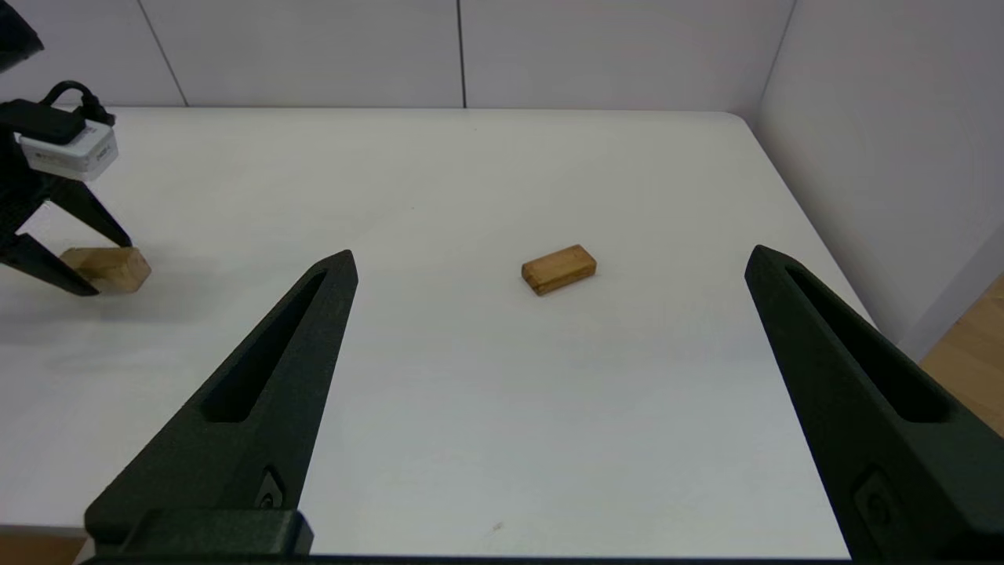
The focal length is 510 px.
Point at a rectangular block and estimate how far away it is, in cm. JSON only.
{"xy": [562, 267], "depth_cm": 43.8}
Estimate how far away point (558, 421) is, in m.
0.346
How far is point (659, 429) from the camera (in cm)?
34.0
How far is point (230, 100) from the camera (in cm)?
71.9
